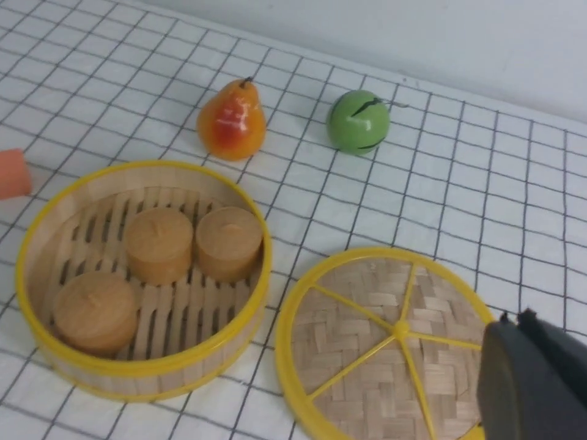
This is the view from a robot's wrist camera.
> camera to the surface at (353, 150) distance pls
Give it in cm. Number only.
68.2
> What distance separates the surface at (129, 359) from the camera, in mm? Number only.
481
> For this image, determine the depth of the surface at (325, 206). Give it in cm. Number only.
64.2
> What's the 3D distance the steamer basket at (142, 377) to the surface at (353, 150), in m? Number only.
0.373
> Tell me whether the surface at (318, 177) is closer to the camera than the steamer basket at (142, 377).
No.
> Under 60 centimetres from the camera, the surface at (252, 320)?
Yes.
